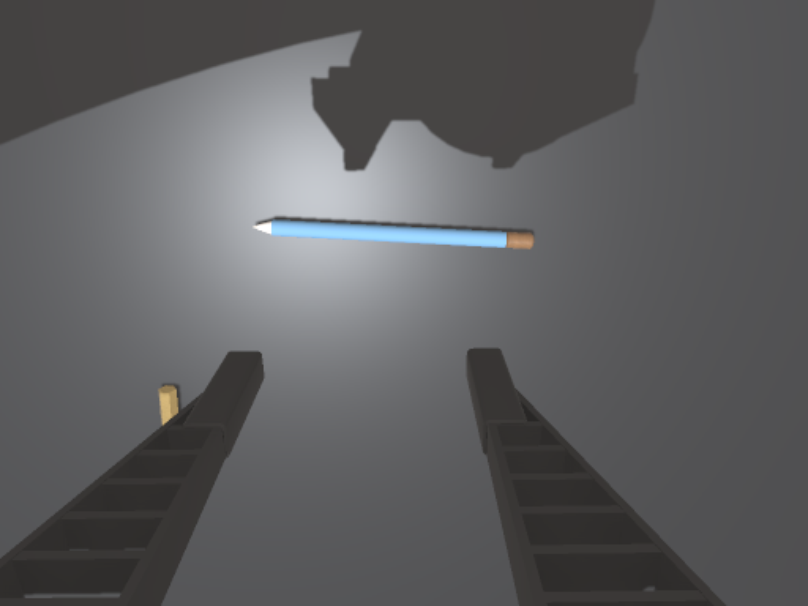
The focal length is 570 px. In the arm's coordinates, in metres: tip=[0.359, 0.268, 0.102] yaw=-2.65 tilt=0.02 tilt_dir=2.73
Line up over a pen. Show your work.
Pen: at (396, 234)
Spot straight below the gripper: (377, 228)
Error right in the picture ≈ 0.009 m
Error up in the picture ≈ -0.002 m
Picture right, in the arm's axes = (cos(yaw), sin(yaw)) = (cos(-2.65), sin(-2.65)) = (-0.882, -0.472)
Picture up, in the arm's axes = (-sin(yaw), cos(yaw)) = (0.472, -0.882)
Move = error right × picture right + error up × picture up = 0.009 × (-0.882, -0.472) + (-0.002) × (0.472, -0.882) = (-0.009, -0.002) m
New position = tip + move = (0.359, 0.268) + (-0.009, -0.002) = (0.350, 0.266) m
Distance to move = √((-0.009)² + (-0.002)²) = 0.009 m
Lined up before moving (within 0.02 m)? 0.009 < 0.02, so yes
